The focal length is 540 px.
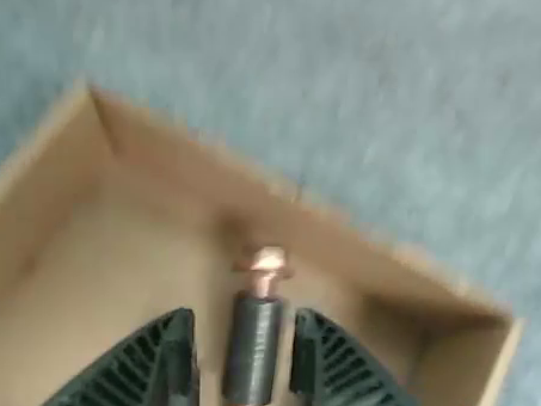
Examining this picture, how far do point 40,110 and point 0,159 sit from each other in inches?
1.01

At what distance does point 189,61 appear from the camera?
23.5 cm

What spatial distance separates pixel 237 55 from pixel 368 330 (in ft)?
0.422

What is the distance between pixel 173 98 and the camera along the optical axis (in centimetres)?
22.8

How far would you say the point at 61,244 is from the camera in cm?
19.9

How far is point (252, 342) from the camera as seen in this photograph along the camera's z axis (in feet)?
0.587

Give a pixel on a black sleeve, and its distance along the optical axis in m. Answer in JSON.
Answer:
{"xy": [253, 348], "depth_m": 0.179}

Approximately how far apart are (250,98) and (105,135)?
6.8 centimetres

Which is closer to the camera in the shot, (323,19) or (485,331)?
(485,331)

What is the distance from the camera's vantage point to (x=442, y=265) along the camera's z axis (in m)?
0.219

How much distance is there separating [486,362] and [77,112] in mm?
144

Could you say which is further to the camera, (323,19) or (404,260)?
(323,19)

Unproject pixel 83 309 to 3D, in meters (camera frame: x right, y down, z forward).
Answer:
(-0.069, 0.039, 0.193)

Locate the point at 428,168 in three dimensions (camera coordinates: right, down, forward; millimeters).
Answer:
(66, -14, 232)

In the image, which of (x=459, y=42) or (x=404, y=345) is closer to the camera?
(x=404, y=345)

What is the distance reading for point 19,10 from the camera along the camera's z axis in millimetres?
232

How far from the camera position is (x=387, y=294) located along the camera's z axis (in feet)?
0.632

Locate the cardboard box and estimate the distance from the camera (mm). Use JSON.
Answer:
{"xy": [23, 234], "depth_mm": 176}

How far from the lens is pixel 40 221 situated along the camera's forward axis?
18.2 centimetres
